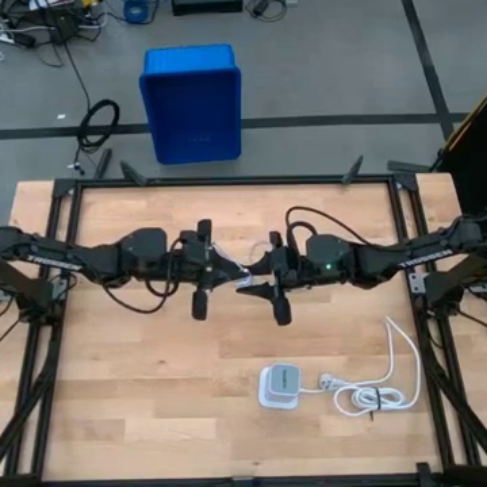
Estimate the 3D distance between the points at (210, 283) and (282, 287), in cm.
14.3
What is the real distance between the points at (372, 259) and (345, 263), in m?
0.05
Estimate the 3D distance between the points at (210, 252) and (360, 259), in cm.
28.2
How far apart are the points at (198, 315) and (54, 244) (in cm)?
27.7
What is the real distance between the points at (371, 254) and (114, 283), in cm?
47.4
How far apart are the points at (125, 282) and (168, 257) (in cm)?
9.0
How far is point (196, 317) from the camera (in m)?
0.79
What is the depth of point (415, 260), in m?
0.75
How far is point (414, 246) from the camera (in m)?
0.75
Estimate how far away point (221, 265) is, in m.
0.82
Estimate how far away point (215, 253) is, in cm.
81.1
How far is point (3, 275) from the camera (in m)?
0.79
